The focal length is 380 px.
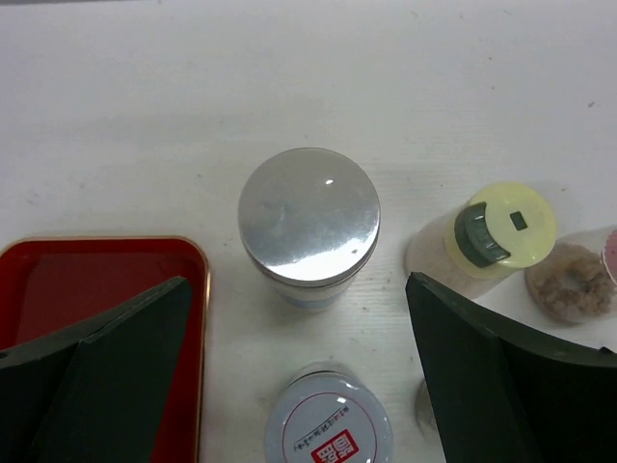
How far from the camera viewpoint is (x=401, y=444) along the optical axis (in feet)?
0.854

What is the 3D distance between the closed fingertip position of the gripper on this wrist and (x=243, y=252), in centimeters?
15.8

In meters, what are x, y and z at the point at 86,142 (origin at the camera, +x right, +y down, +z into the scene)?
(-0.196, -0.081, 0.330)

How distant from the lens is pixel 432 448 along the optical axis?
0.850ft

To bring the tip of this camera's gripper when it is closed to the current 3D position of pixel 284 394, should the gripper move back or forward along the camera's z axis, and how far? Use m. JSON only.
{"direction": "forward", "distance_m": 0.036}

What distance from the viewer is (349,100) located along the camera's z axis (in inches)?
13.24

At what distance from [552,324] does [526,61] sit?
0.236 meters

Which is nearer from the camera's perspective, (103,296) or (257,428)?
(257,428)

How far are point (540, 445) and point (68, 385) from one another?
9.0cm

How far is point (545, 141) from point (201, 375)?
336 mm

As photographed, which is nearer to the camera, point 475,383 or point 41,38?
point 475,383

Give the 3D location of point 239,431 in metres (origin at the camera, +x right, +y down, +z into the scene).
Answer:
(-0.050, 0.138, 0.264)

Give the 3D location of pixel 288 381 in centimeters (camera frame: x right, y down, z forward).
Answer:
(-1.5, 10.6, 27.3)

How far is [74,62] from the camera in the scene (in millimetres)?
354

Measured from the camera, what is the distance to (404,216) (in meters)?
0.306

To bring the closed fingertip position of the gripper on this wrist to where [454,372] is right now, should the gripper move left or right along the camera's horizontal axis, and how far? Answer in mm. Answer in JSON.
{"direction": "right", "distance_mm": 43}

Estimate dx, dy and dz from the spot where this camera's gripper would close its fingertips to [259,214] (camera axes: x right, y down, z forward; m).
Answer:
(-0.015, -0.027, 0.002)

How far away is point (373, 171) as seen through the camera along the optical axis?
317 millimetres

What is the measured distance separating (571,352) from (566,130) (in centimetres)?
32.7

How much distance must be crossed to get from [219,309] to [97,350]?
0.674ft

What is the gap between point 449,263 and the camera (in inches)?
8.76

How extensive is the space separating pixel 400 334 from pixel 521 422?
218 millimetres

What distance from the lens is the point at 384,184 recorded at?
0.313m

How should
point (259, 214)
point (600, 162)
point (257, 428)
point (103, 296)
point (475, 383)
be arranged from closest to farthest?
point (475, 383) < point (259, 214) < point (257, 428) < point (103, 296) < point (600, 162)

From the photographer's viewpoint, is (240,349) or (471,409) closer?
(471,409)

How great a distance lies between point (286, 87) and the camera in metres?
0.341

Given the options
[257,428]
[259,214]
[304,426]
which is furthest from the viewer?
[257,428]
